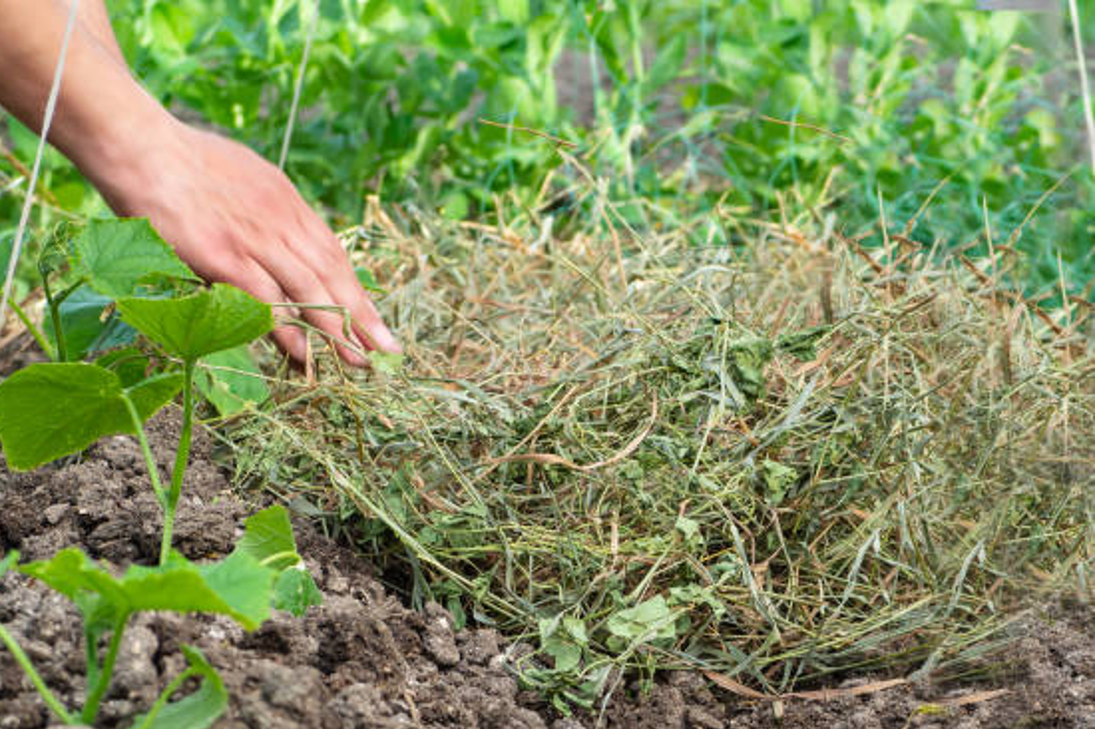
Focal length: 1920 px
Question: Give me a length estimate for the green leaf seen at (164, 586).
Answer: about 12.1 cm

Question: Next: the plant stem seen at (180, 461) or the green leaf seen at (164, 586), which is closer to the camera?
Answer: the green leaf

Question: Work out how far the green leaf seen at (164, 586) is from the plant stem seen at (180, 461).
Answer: about 16.8 cm

